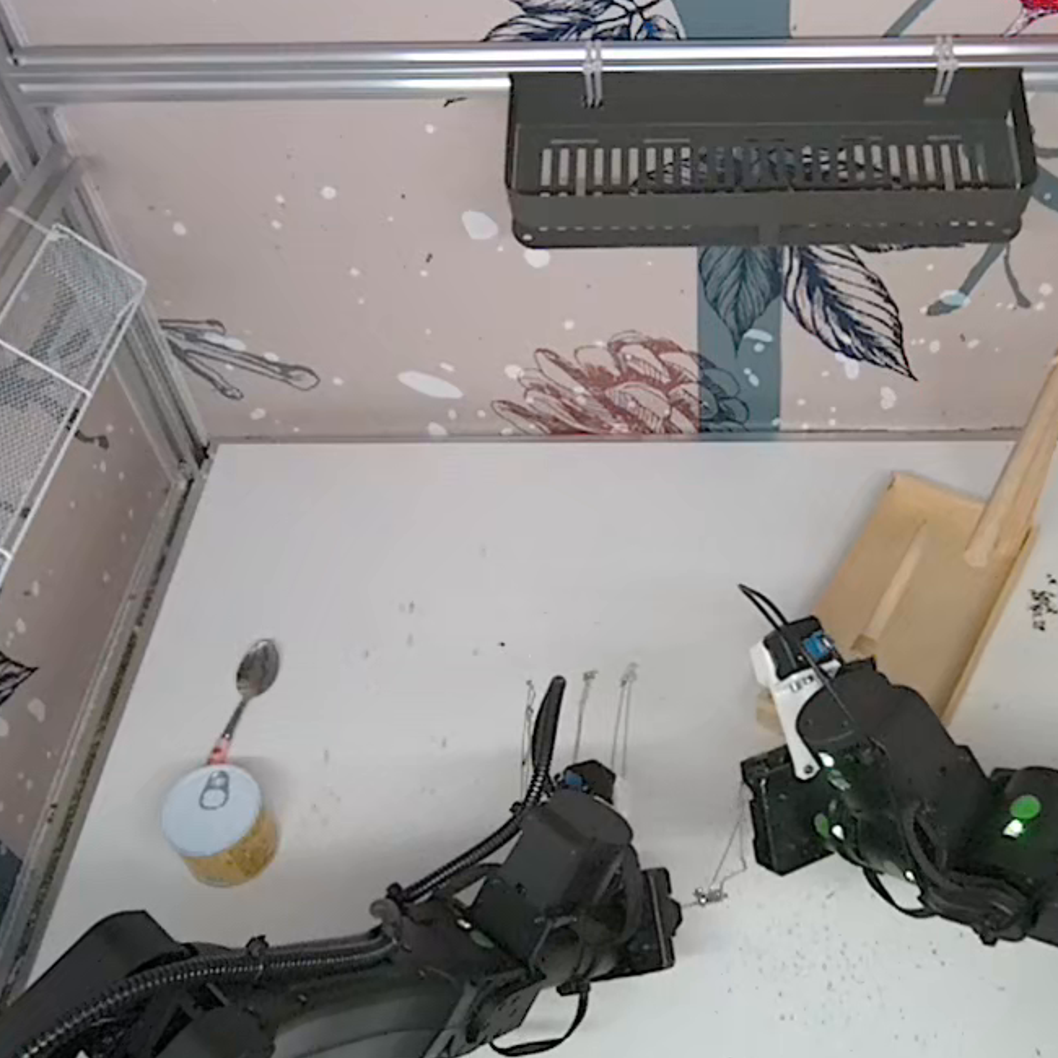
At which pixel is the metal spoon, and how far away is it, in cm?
(257, 666), 103.7 cm
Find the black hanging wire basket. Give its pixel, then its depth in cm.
(686, 157), 107.6 cm
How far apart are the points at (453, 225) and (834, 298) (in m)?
0.370
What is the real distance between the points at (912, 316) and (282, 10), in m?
0.620
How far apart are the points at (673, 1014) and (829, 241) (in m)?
0.692
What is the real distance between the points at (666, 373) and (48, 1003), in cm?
85.9
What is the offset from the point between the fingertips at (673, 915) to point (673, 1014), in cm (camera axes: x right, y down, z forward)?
0.0, 6.3, -3.1
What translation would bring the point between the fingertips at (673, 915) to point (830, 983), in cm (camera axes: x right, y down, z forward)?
11.7, 4.4, -2.2
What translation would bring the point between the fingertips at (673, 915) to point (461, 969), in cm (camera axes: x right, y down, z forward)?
-11.0, -5.4, -26.2
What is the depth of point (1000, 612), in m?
1.071
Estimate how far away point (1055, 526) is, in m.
1.160
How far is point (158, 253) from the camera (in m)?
1.094
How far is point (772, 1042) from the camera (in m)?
0.852
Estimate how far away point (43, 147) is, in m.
0.970
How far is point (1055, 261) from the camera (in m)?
1.115
